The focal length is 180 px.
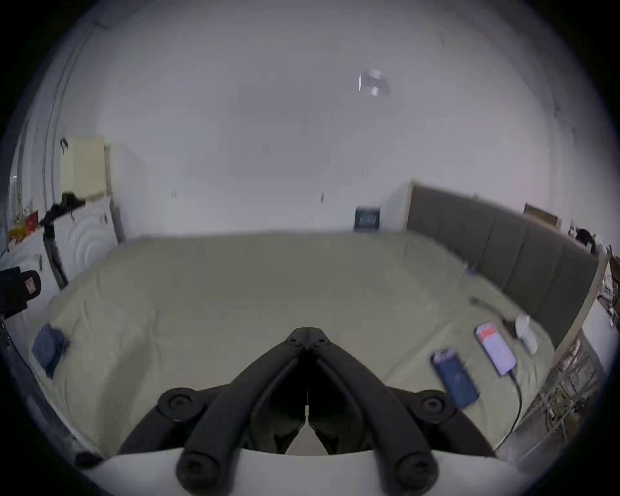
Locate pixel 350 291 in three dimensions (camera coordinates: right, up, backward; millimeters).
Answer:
(121, -127, -529)

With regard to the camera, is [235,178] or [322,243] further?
[235,178]

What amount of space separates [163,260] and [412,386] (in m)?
0.990

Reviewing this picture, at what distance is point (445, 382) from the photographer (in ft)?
0.761

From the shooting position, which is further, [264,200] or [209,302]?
[264,200]

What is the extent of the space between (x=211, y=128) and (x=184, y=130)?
7.72 inches

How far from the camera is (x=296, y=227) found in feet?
3.731

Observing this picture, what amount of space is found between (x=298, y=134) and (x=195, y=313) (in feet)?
3.296

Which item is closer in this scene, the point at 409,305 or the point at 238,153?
the point at 409,305

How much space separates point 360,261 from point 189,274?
654 millimetres

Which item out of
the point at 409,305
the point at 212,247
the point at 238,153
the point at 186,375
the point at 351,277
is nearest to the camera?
the point at 186,375

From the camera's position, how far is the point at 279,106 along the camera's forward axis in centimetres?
84.0

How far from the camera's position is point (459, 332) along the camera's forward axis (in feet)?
1.112

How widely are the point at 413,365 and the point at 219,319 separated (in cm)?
46.1

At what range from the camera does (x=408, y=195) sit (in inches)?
42.52

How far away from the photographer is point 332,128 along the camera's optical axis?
0.925 metres

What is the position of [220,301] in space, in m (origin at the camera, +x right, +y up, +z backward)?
(-0.254, -0.150, -0.463)

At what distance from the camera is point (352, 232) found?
3.474ft

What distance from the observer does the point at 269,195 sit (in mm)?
1045

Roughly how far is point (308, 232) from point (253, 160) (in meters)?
0.538

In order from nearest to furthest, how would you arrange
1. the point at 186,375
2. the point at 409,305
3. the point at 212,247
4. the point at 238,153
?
the point at 186,375, the point at 409,305, the point at 212,247, the point at 238,153

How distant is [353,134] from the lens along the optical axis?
3.115ft

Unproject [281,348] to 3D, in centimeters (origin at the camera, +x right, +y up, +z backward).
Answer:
(-1.4, -4.8, -7.9)
